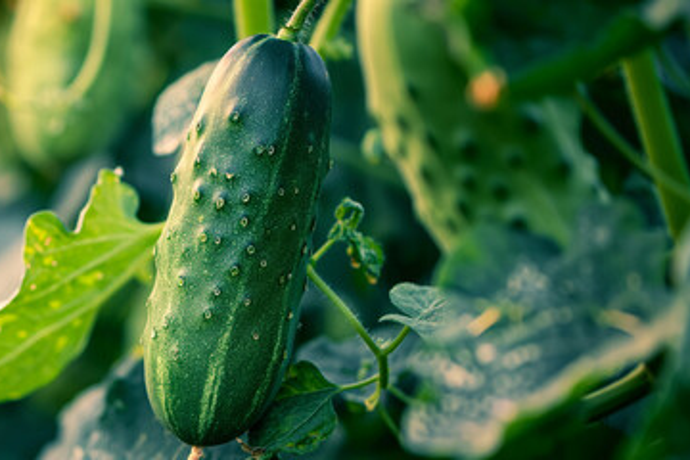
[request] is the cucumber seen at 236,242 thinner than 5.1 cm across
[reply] yep
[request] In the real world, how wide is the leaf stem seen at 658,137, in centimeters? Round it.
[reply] 1 cm
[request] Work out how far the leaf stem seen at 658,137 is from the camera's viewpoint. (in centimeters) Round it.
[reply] 45 cm
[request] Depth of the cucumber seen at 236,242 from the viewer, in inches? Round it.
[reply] 16 in
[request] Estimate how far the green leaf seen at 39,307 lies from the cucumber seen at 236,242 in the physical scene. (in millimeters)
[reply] 92 mm
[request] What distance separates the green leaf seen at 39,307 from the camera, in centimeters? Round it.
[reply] 47 cm
